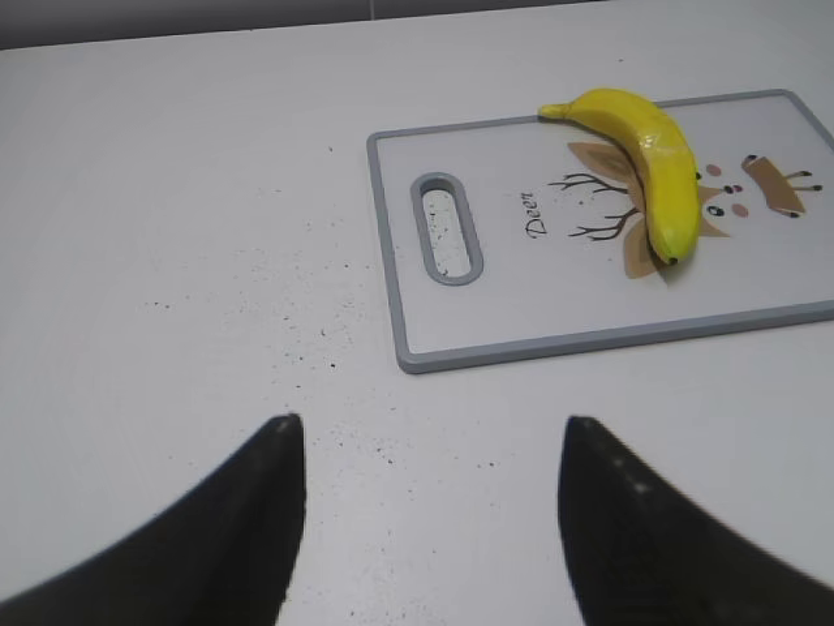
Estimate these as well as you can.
The fingertips would draw level with the board at <547, 287> after a forward move of 282 millimeters.
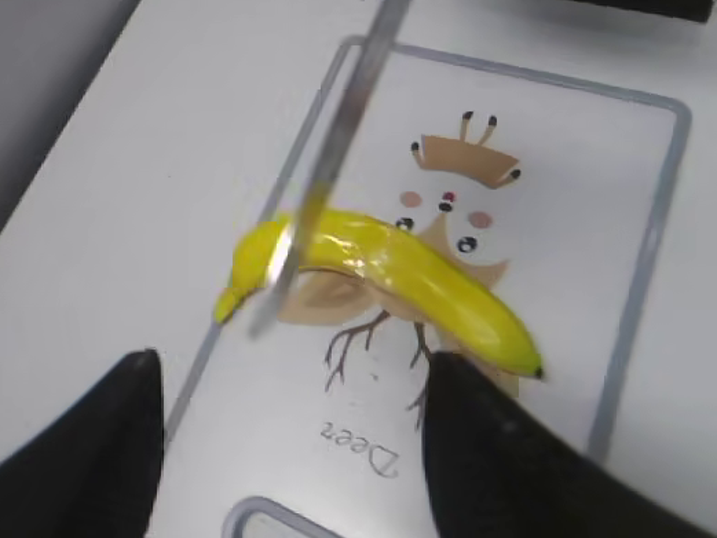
The fingertips would draw level with the blade at <340, 160> after a forward move of 302 millimeters.
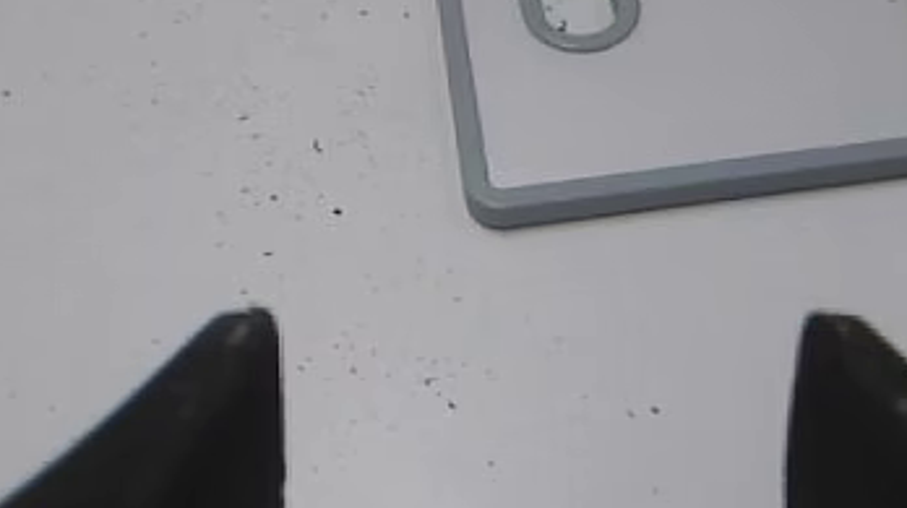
The fingertips would draw level with the board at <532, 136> after a forward move of 257 millimeters.
